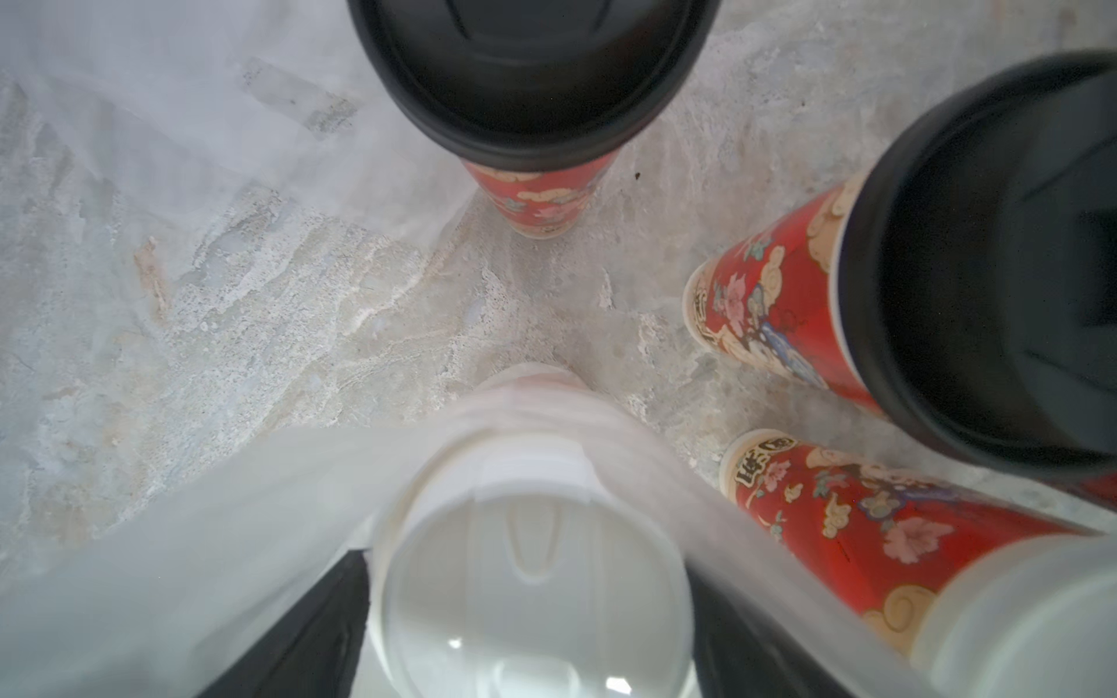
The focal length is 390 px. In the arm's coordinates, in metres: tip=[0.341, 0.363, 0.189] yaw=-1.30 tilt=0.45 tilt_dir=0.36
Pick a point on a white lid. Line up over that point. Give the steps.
White lid: pixel (995, 658)
Where the gripper would land: (547, 423)
Error right in the picture ≈ 0.110 m
Error up in the picture ≈ -0.018 m
Picture right, in the arm's axes = (cos(yaw), sin(yaw)) = (cos(-1.30), sin(-1.30)) = (0.267, -0.964)
Picture up, in the arm's axes = (-sin(yaw), cos(yaw)) = (0.964, 0.267)
Move = error right × picture right + error up × picture up = 0.110 × (0.267, -0.964) + (-0.018) × (0.964, 0.267) = (0.012, -0.111) m
Target = tip + move = (0.341, 0.363) + (0.012, -0.111) = (0.353, 0.252) m
Distance to move = √(0.012² + (-0.111)²) = 0.112 m
Lined up before moving (within 0.02 m)? 0.112 ≥ 0.02, so no
